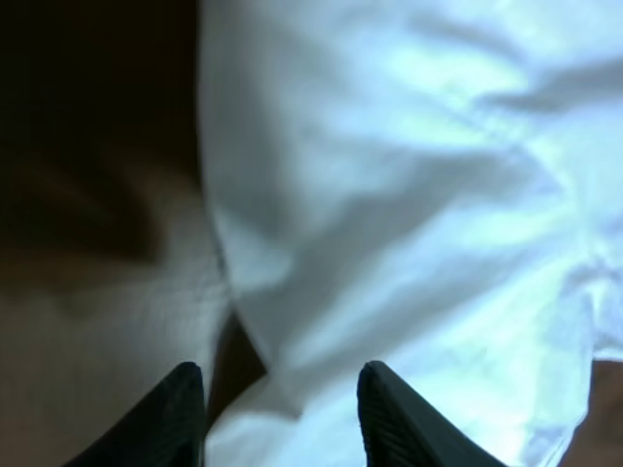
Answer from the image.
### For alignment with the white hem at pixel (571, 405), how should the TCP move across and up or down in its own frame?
Right by 138 millimeters; down by 88 millimeters

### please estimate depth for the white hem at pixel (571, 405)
198 millimeters

